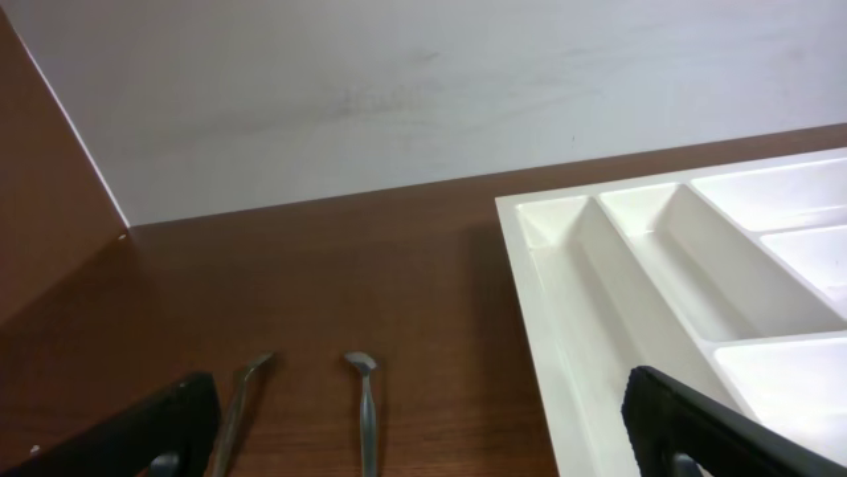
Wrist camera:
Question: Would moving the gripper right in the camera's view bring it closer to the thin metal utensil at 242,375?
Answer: no

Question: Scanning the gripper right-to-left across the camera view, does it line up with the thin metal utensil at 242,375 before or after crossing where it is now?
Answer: after

